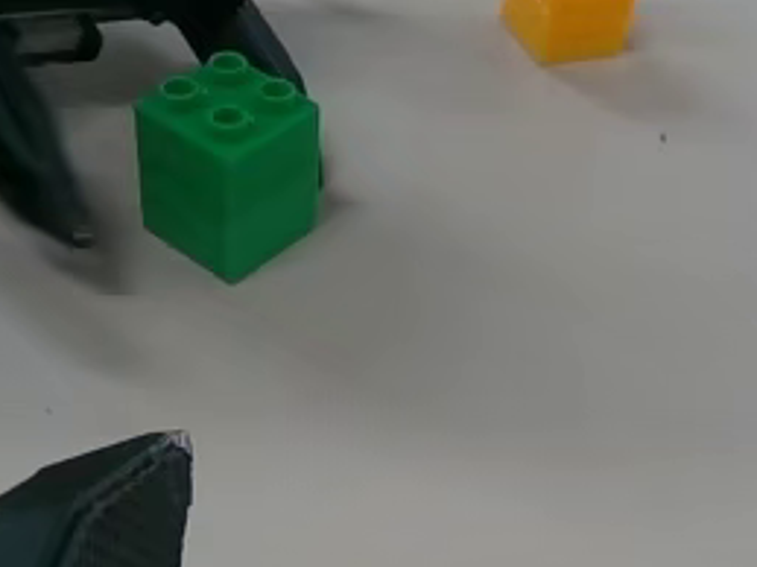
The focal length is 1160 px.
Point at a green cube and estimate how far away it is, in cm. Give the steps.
Location: (229, 168)
Opposite edges: (223, 53), (234, 278)
Size in pixels = √((234 - 223)² + (278 - 53)²) = 225 px
Real size ≈ 5.5 cm
Depth = focal length × real size / size in pixels = 1160 × 5.5 / 225 = 28.4 cm
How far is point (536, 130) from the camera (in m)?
0.340
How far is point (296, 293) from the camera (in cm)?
27.8
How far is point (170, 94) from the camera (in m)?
0.268
